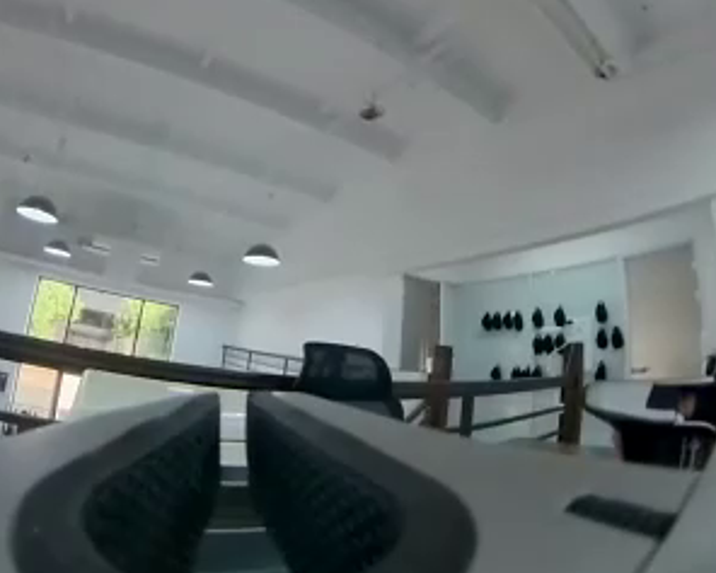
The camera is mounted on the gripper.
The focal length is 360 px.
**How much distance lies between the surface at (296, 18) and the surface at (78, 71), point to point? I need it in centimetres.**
236

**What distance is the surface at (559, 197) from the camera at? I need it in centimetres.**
336

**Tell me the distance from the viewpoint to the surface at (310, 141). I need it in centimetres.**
413

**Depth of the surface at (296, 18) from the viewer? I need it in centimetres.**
245

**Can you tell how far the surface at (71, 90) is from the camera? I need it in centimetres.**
275

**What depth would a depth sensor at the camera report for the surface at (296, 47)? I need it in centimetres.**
278

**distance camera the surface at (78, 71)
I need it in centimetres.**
253

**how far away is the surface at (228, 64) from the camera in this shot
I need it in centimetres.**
294

